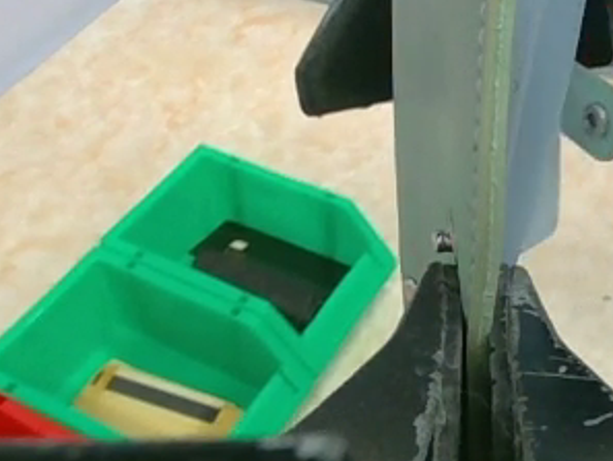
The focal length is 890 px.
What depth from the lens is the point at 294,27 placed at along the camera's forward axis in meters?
0.98

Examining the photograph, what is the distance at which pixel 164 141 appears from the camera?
2.859 feet

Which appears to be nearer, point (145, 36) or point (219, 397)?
point (219, 397)

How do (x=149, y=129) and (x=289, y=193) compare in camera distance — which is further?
(x=149, y=129)

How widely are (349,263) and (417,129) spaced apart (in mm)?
582

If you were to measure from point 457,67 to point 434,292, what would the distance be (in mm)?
34

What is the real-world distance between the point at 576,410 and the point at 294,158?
75.5cm

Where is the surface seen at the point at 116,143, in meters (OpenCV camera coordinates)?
(-0.171, -0.082, 0.874)

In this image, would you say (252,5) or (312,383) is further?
(252,5)

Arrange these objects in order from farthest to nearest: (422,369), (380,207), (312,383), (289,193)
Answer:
1. (380,207)
2. (289,193)
3. (312,383)
4. (422,369)

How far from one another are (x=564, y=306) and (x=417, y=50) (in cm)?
59.8

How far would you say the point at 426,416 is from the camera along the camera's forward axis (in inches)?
3.46

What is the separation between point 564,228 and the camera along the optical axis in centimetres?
74.7

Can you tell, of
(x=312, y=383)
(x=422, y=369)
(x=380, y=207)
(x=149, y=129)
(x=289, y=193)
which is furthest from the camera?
(x=149, y=129)

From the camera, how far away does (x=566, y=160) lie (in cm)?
80.4

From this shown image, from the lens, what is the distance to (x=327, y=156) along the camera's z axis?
83.6 cm

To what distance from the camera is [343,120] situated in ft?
2.85

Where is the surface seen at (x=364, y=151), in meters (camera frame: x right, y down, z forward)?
(0.056, -0.073, 0.834)

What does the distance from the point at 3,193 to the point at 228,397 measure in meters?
0.31

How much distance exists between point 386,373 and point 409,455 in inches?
0.94

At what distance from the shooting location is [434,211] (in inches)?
5.26

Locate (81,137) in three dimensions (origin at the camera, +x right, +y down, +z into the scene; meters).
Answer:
(-0.204, -0.089, 0.885)

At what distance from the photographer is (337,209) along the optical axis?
0.69 metres
